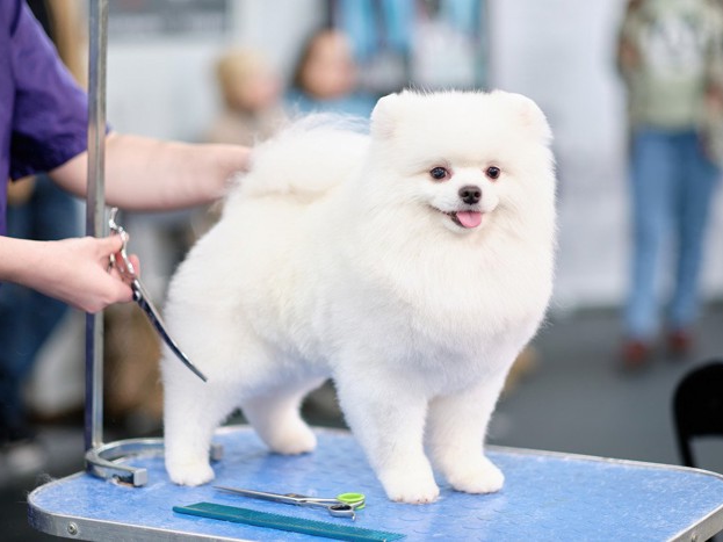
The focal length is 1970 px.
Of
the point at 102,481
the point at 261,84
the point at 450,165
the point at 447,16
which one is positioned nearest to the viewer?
the point at 450,165

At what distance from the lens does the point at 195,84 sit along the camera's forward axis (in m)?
8.67

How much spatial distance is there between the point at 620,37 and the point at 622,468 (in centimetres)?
666

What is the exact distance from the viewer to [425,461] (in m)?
2.75

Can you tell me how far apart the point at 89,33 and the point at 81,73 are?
14.9 ft

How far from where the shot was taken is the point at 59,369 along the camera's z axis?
26.5 feet

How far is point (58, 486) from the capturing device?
2892 millimetres

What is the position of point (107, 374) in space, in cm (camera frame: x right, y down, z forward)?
(-101, 41, 784)

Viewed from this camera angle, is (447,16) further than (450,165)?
Yes

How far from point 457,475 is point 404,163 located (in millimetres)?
521

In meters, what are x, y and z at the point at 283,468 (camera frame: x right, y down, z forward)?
(-0.12, 0.31, 3.09)

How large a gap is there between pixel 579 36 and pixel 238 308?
9331mm

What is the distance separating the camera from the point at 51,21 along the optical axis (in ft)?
22.8

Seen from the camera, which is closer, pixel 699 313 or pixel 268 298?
pixel 268 298

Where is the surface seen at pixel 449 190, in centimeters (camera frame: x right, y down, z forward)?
(11, -10, 245)

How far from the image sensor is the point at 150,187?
3220 mm

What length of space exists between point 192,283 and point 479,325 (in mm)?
594

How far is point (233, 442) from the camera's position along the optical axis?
343cm

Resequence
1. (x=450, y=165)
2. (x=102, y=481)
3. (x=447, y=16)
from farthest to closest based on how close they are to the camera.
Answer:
(x=447, y=16) → (x=102, y=481) → (x=450, y=165)

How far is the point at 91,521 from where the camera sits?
2564 mm

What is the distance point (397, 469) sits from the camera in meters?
2.71

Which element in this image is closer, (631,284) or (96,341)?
(96,341)

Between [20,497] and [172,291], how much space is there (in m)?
3.55
